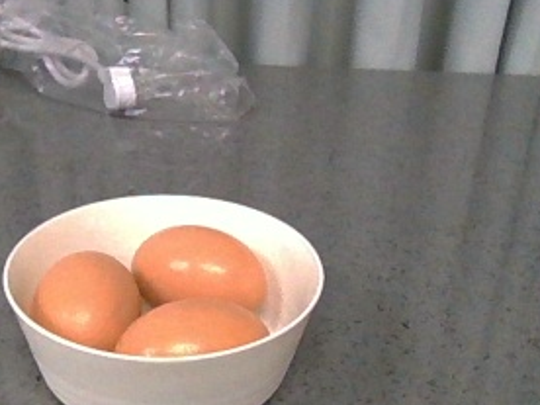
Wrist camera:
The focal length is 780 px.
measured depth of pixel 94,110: 23.1 in
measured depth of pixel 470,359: 13.1 in
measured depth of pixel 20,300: 10.9 in
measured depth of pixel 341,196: 18.7 in
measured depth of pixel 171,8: 27.7 in
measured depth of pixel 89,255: 12.0 in
